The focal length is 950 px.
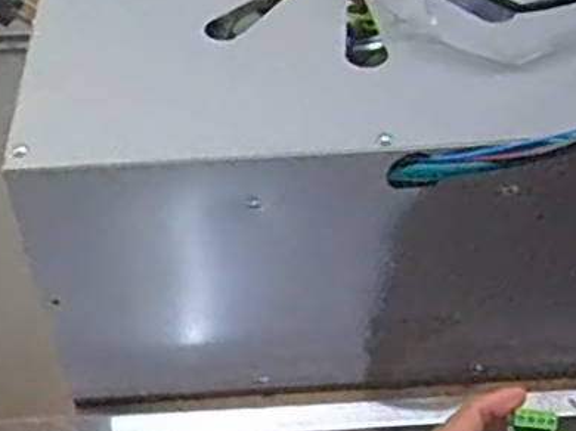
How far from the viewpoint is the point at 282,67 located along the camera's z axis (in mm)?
571

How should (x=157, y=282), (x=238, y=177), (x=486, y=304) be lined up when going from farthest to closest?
1. (x=486, y=304)
2. (x=157, y=282)
3. (x=238, y=177)

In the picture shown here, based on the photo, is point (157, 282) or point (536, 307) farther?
point (536, 307)

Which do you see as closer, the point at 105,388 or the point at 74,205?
the point at 74,205

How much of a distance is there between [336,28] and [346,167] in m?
0.142

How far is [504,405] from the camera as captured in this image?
0.489m

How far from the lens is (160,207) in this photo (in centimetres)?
52.0

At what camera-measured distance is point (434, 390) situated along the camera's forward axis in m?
0.646

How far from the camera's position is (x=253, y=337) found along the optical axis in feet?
2.003

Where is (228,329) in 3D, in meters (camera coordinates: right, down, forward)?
(-0.038, 0.072, 0.603)

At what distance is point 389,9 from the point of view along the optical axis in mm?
584

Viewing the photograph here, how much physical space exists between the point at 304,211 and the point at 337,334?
12.0 cm

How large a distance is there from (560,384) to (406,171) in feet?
0.720

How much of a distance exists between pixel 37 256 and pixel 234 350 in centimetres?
14.6

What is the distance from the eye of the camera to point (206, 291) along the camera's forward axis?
22.75 inches

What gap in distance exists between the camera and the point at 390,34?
0.573 meters

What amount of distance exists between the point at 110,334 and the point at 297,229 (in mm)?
147

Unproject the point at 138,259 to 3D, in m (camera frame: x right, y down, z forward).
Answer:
(-0.087, 0.025, 0.553)

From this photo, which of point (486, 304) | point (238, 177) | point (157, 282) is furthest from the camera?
point (486, 304)

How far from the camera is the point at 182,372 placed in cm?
63.2

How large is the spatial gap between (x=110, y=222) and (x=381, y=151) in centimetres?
15.5

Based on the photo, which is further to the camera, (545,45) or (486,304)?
(486,304)

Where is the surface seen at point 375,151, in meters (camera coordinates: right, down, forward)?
(0.046, -0.034, 0.499)
